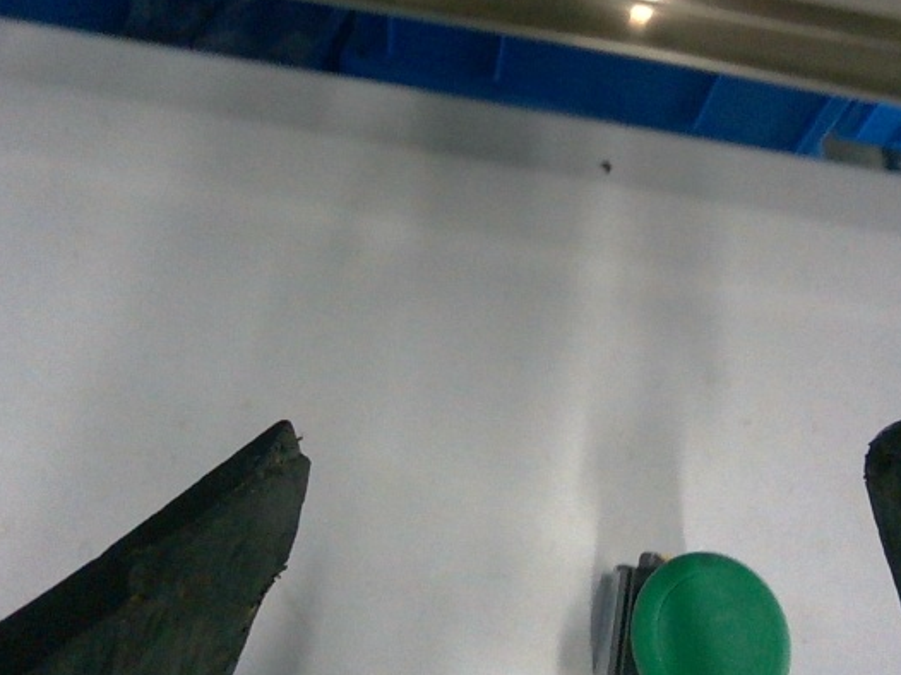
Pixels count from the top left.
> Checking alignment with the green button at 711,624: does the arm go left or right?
right
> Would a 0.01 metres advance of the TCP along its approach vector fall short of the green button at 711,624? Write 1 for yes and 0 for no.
1
